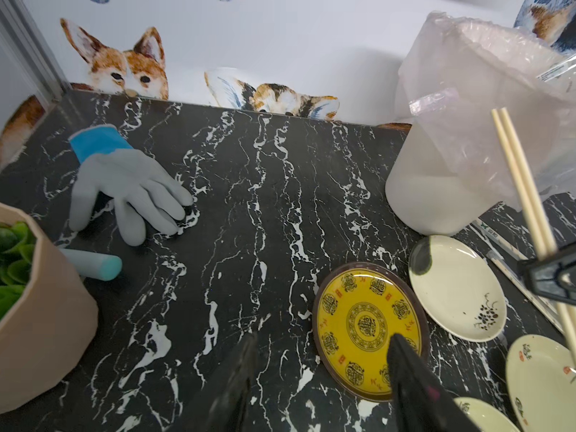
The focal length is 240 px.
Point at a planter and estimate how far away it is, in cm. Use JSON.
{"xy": [37, 342], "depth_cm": 18.3}
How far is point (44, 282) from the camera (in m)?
0.173
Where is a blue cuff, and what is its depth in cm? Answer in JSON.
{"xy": [100, 138], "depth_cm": 36.1}
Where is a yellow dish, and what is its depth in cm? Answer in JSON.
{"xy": [366, 306], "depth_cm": 31.8}
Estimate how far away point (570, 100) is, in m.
0.215
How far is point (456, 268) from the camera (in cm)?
38.5
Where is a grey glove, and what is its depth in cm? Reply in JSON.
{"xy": [121, 173], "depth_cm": 33.3}
